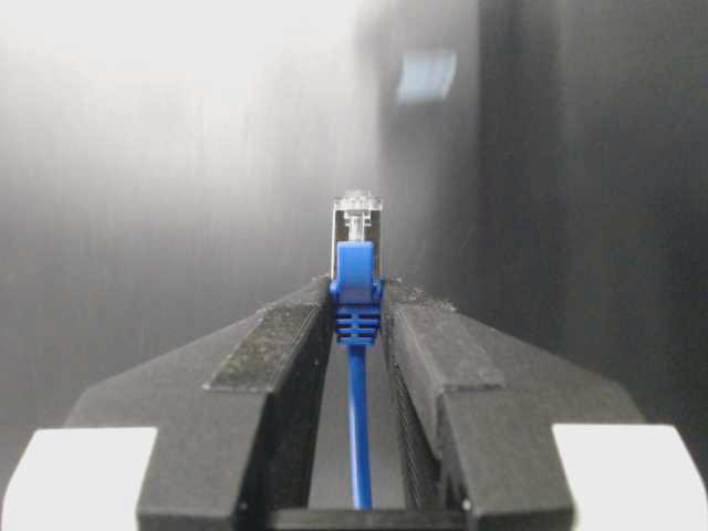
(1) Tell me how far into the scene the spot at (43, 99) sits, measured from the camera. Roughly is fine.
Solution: The depth is 272 millimeters.
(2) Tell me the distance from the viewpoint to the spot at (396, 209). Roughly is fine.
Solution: Roughly 249 millimeters.
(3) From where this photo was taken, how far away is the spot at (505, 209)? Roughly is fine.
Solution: The depth is 245 millimeters.
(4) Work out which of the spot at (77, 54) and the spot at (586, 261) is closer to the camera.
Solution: Looks like the spot at (586, 261).
